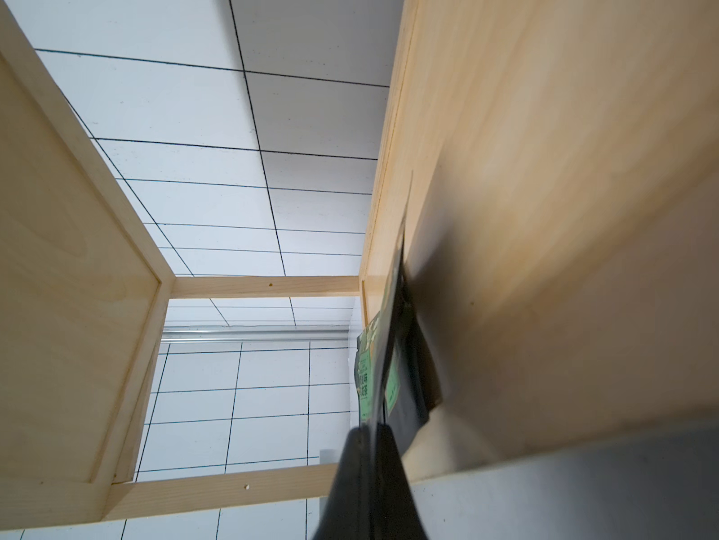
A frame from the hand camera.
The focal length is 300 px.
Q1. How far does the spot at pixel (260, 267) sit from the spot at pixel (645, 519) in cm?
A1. 53.3

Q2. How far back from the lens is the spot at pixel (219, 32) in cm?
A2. 24.0

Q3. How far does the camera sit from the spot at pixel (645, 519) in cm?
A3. 5.8

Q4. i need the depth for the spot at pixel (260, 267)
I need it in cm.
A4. 53.6

